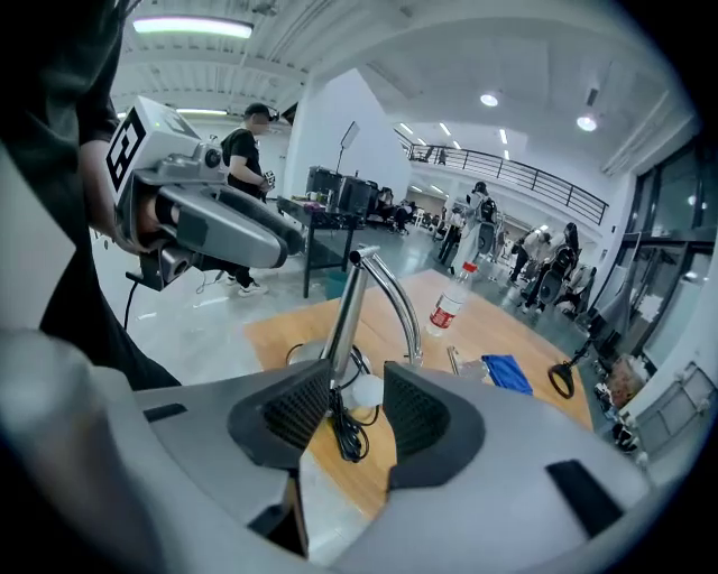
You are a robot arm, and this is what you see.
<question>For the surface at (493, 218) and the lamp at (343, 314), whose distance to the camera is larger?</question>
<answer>the surface at (493, 218)</answer>
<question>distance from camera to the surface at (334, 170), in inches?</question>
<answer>99.0 in</answer>
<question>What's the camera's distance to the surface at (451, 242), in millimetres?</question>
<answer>2826 mm</answer>
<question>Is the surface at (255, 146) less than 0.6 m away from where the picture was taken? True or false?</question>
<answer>false</answer>
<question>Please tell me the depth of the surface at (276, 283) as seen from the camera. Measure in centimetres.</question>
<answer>180.2 cm</answer>
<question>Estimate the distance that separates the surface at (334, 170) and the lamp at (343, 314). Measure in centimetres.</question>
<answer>300.7 cm</answer>
